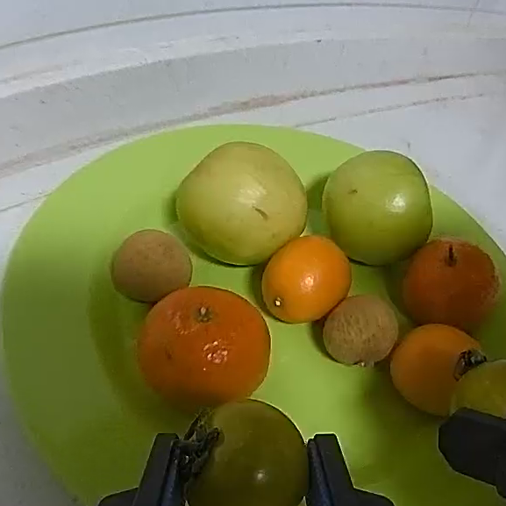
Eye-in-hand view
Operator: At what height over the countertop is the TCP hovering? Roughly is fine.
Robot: 0.05 metres.
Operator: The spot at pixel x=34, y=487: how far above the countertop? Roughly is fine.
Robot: 0.00 metres.
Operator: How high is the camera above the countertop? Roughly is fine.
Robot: 0.17 metres.
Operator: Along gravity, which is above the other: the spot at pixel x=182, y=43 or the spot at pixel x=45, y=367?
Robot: The spot at pixel x=182, y=43.
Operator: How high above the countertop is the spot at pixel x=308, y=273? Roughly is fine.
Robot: 0.03 metres.
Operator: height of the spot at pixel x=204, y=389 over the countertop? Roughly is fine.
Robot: 0.03 metres.
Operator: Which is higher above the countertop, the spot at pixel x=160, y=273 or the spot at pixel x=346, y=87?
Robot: The spot at pixel x=160, y=273.
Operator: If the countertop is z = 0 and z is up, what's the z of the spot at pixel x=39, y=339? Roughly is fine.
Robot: 0.02 metres.
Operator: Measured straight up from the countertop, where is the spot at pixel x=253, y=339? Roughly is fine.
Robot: 0.03 metres.
